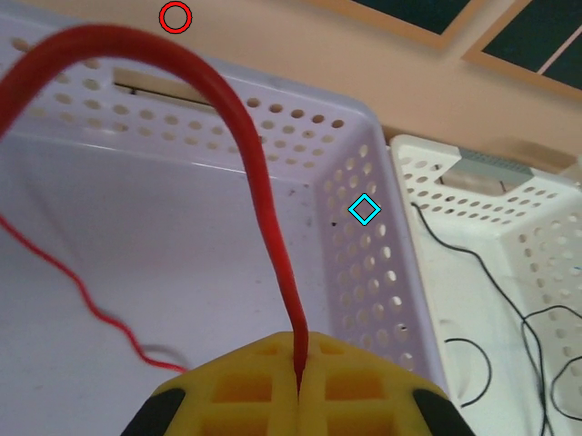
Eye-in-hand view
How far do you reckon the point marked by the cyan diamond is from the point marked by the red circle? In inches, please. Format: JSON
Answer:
{"result_in": 6.9}
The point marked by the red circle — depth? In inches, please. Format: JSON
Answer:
{"result_in": 9.2}
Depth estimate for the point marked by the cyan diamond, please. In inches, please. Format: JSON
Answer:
{"result_in": 9.1}
